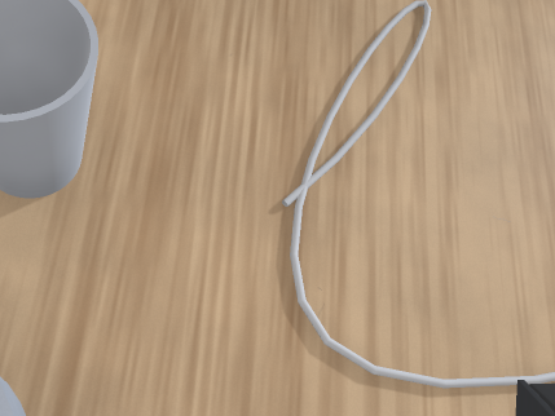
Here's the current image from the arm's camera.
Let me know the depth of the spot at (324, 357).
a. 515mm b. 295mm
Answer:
b.
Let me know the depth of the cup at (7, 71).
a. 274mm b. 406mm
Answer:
a.
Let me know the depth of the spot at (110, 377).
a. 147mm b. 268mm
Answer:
b.
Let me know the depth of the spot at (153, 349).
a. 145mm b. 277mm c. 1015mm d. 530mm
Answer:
b.
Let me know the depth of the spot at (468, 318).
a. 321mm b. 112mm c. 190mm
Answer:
a.
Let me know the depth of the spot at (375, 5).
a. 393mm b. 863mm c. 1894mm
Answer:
a.
